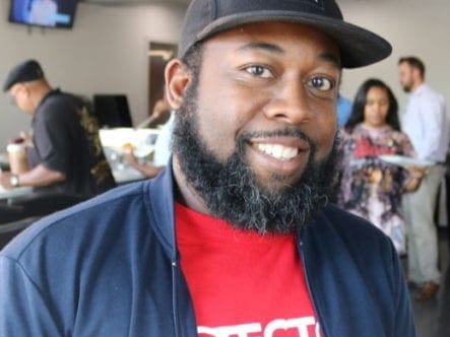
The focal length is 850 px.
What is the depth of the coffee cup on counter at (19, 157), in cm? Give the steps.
Opposite edges: (15, 143), (20, 174)
Physical size ≈ 16.5 cm
Size in pixels = sqrt((20 - 15)^2 + (174 - 143)^2) = 31 px
Depth = focal length * physical size / size in pixels = 850 * 16.5 / 31 = 452.4 cm
